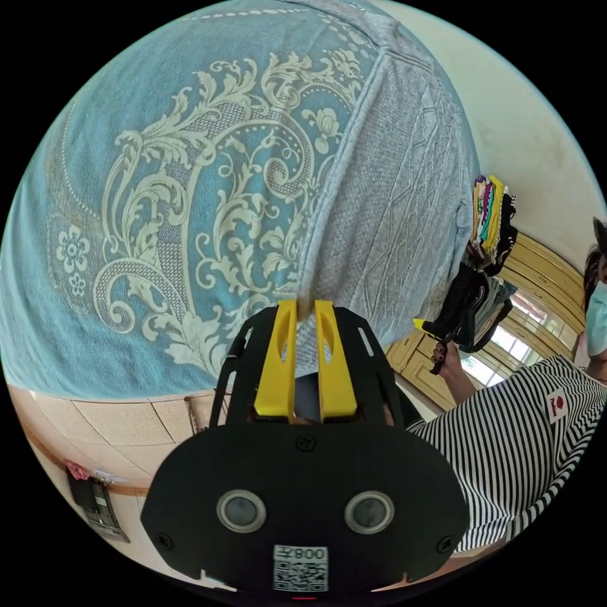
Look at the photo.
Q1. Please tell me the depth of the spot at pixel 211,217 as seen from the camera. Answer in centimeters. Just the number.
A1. 10

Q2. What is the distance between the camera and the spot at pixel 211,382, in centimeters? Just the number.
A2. 17

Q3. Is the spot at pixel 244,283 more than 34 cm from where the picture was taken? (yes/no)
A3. No.

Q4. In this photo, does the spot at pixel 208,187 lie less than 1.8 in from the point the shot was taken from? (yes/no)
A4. No.

